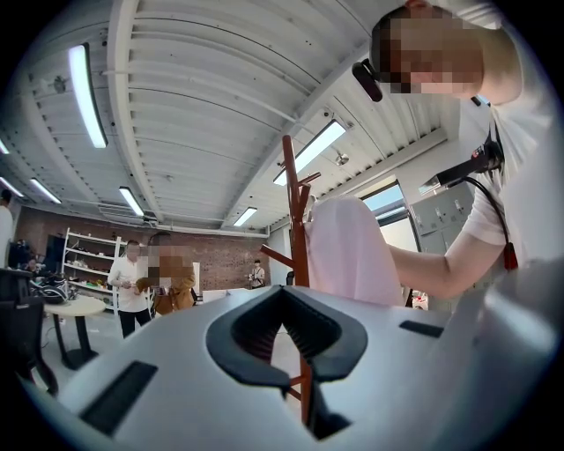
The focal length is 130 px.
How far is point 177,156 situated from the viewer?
1.588 metres

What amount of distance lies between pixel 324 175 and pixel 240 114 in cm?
193.9

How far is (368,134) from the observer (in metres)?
1.572

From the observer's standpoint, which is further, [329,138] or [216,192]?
[216,192]

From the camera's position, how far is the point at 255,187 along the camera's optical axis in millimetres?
2745

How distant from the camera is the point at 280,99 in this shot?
1.131m

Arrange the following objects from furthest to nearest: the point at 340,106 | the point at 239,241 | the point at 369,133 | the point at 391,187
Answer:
the point at 239,241, the point at 391,187, the point at 369,133, the point at 340,106

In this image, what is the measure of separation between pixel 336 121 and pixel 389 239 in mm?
2476

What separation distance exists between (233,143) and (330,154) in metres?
1.529

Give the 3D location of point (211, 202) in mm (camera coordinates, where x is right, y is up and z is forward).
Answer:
(-1766, 551, 3079)

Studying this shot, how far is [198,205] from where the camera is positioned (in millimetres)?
3145

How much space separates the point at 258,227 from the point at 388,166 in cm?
475.1

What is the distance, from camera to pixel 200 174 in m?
2.096

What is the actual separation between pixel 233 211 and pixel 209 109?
2.500 metres

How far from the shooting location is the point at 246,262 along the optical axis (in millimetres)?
4973

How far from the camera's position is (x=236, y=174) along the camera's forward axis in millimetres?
2286

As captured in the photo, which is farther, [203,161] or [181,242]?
[181,242]

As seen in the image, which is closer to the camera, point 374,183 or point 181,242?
point 374,183

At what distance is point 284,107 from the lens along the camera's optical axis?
4.026 feet

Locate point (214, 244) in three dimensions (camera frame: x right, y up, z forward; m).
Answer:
(-2.447, -0.740, 4.526)

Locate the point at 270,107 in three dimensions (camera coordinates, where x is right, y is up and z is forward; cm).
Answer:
(-11.1, 111.5, 102.2)

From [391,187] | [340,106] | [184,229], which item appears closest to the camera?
[340,106]

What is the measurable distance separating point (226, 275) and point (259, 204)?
292.2cm
